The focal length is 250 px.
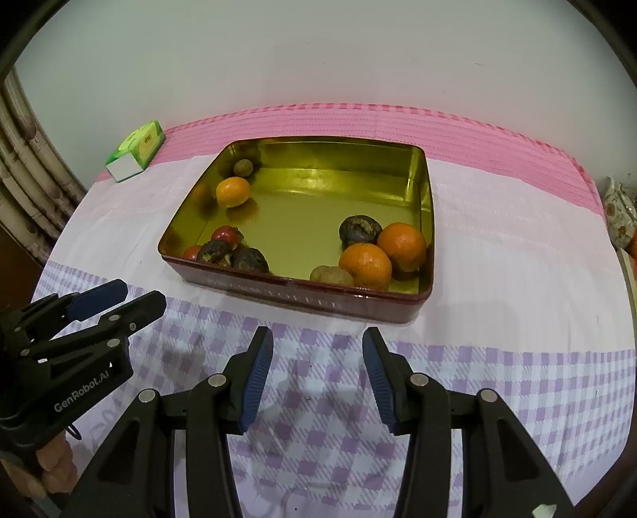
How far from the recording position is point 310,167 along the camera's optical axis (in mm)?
289

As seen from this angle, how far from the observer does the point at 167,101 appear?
0.40 metres

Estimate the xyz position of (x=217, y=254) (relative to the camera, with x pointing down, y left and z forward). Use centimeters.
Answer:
(-1.4, 8.7, 20.3)

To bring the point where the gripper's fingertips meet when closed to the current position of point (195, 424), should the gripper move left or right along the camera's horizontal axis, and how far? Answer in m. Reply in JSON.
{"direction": "left", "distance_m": 0.036}

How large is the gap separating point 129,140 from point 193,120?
163 mm

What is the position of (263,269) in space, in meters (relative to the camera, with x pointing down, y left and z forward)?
(-0.001, 0.045, 0.206)

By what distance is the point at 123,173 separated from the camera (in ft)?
1.24

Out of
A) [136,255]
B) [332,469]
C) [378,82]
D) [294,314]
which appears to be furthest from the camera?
[378,82]

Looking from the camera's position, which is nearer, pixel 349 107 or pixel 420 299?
pixel 420 299

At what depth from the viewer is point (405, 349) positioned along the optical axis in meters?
0.17

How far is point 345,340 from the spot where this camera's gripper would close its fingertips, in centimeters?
6.3

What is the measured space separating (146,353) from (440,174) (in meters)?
0.40

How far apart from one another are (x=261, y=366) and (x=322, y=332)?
101mm

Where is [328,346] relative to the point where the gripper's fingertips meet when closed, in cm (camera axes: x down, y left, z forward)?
(2.2, -0.8, 5.7)

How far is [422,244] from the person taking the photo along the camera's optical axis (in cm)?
17.7

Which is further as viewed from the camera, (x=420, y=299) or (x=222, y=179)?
(x=222, y=179)

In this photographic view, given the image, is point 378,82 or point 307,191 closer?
point 307,191

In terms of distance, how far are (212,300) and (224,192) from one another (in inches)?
4.79

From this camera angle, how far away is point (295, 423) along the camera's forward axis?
0.16 meters

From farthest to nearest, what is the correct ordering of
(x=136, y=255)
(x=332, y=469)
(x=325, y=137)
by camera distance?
(x=136, y=255)
(x=325, y=137)
(x=332, y=469)

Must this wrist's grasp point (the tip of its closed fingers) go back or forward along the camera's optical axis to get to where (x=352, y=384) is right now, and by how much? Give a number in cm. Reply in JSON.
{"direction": "forward", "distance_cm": 3.9}

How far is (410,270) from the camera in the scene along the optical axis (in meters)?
0.19

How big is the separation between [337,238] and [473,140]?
0.31m

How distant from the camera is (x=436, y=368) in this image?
0.16 m

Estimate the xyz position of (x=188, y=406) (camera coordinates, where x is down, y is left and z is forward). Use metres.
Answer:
(0.043, 0.041, 0.061)

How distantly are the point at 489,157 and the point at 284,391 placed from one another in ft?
1.34

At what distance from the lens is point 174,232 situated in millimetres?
216
